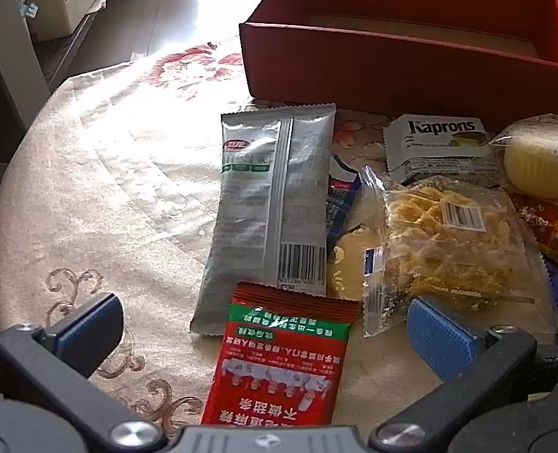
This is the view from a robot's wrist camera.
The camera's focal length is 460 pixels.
1. Find the floral cloth and give the pixel.
(116,160)
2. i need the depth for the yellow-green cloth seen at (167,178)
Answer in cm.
I can't answer that: there isn't a yellow-green cloth in the photo.
3. Check: the grey packet seen at (270,208) nearer than 10 centimeters to camera?
No
4. Which object has the greater depth, the spot at pixel (205,401) or the empty red box seen at (421,69)?
The empty red box seen at (421,69)
5. Looking at this photo, what's the depth of the wrapped yellow cake seen at (551,160) (cm)?
22.4 centimeters
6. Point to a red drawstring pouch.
I don't see the red drawstring pouch anywhere in the frame.
